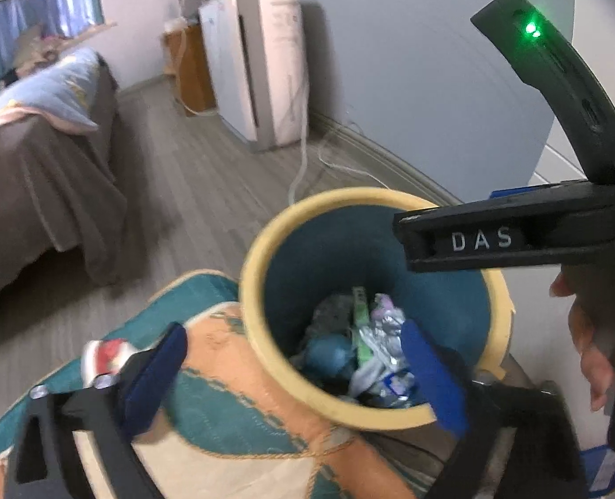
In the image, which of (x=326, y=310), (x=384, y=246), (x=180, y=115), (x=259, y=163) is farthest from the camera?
(x=180, y=115)

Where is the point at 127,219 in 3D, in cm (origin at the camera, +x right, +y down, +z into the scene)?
(-55.6, -9.4, 70.8)

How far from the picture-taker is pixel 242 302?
8.53 inches

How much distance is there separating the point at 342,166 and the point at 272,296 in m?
0.643

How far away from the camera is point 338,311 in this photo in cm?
40.2

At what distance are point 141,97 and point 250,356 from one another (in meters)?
2.540

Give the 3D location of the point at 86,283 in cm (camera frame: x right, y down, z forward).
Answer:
(-59.1, 9.4, 54.9)

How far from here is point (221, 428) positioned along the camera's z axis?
175 millimetres

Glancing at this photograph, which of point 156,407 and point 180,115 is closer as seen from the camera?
point 156,407

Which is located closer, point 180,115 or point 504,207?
point 504,207

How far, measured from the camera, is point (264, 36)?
614 millimetres

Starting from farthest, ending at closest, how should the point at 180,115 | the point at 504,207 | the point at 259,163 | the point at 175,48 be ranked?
the point at 180,115 → the point at 175,48 → the point at 259,163 → the point at 504,207

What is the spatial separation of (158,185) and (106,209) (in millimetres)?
269

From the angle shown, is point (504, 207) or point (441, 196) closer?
point (504, 207)

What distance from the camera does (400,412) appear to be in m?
0.156

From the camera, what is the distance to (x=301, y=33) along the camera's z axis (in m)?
0.662

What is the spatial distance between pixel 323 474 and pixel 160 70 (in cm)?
323.2

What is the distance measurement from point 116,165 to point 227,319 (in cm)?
114.5

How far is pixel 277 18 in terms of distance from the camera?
1.920 feet

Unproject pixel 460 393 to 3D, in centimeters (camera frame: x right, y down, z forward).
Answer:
(4.6, 4.2, 6.3)

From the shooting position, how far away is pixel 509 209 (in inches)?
2.53

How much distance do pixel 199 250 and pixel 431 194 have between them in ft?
1.981

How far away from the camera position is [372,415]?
0.156 m
